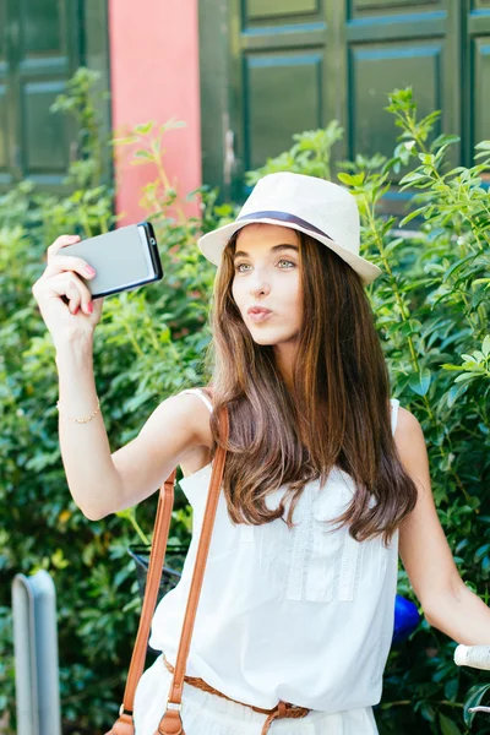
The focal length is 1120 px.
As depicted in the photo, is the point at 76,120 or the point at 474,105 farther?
the point at 76,120

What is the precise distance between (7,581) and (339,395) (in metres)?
2.99

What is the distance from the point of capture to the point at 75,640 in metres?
4.49

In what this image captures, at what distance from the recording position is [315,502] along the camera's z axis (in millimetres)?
2115

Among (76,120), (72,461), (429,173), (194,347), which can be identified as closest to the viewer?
(72,461)

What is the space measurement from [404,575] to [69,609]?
192 centimetres

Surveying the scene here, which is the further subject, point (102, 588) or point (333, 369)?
point (102, 588)

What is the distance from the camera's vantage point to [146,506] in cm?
392

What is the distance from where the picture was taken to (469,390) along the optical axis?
8.42 ft

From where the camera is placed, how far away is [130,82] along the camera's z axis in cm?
538

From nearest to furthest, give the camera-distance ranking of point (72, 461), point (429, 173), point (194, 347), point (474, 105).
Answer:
1. point (72, 461)
2. point (429, 173)
3. point (194, 347)
4. point (474, 105)

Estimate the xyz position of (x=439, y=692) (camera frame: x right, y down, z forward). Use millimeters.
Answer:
(496, 831, 2869)

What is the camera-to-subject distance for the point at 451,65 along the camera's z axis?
411 centimetres

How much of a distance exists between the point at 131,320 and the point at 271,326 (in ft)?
4.42

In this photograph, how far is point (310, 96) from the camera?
4.64 meters

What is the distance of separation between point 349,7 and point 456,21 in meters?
0.54

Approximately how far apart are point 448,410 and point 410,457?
1.39 ft

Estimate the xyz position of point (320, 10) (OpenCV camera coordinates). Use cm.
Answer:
(30, -144, 454)

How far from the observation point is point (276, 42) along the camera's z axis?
4.73 m

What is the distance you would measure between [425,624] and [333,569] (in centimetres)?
80

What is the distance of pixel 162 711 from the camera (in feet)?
6.96

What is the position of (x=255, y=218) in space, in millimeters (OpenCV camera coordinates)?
(20, -282, 2125)

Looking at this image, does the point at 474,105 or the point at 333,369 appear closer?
the point at 333,369
